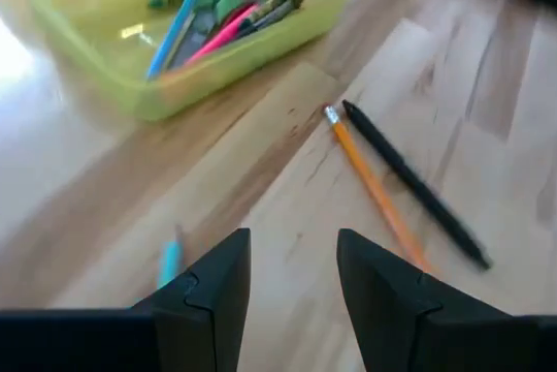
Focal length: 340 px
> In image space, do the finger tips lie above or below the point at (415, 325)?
In the shot, the finger tips are above the point at (415, 325).
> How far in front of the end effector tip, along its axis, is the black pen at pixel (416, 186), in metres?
0.111 metres along the approach axis.
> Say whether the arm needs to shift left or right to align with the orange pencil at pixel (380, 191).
Looks like right.
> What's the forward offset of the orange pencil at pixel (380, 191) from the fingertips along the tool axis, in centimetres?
That'd be 10.6 centimetres.
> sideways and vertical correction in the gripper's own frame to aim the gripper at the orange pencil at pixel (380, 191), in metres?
It's 0.062 metres to the right and 0.020 metres down.
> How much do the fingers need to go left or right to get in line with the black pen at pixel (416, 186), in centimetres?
It's 8.7 centimetres to the right.
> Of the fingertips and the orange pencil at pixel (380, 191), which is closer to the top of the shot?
The orange pencil at pixel (380, 191) is nearer the top of the shot than the fingertips.
